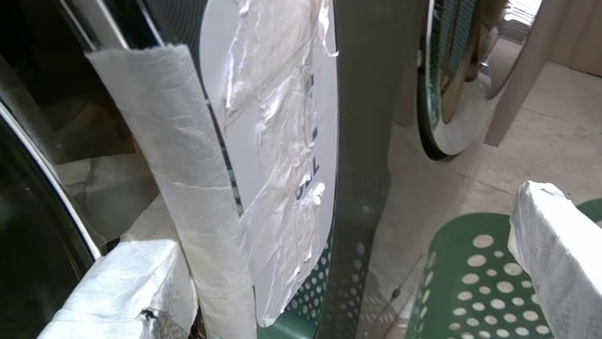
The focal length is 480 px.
The camera is separated from the green laundry basket seen at (500,323) by 49.9 cm.
In this image, the depth of point (464,302) is roughly 49.8 cm.
In camera coordinates, point (499,236) has a depth of 44.1 cm.
The estimated distance from the green laundry basket seen at (500,323) to point (464,302) is 4.8 cm.
The camera depth at point (469,293) is 48.9 cm.
